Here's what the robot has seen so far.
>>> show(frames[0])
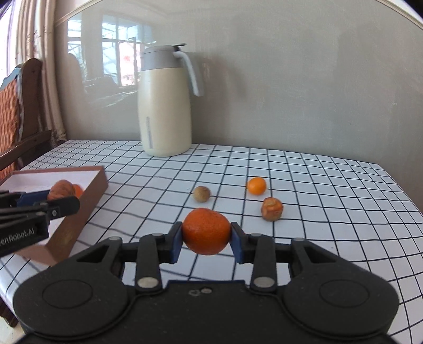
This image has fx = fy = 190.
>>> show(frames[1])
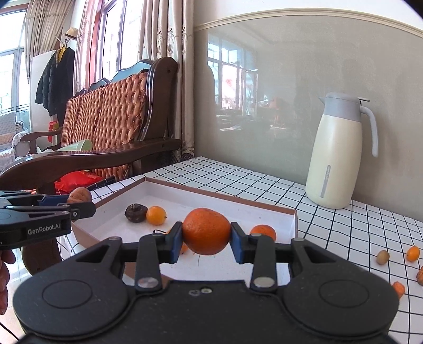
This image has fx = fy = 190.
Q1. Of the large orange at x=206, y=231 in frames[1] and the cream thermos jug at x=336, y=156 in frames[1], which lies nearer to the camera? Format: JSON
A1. {"result": "large orange"}

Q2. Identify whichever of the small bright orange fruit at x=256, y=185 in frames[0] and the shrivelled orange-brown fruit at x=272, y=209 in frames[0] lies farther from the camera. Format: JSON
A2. {"result": "small bright orange fruit"}

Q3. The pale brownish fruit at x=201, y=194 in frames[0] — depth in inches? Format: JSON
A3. {"result_in": 12.2}

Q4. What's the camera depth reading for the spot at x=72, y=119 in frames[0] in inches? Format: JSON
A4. {"result_in": 25.9}

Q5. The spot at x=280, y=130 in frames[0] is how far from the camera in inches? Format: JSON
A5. {"result_in": 19.9}

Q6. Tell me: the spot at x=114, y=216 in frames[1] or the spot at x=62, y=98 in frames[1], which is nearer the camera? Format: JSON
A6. {"result": "spot at x=114, y=216 in frames[1]"}

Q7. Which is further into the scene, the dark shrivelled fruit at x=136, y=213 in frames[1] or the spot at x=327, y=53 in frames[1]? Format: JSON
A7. {"result": "spot at x=327, y=53 in frames[1]"}

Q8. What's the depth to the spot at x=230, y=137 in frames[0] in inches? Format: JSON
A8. {"result_in": 21.8}

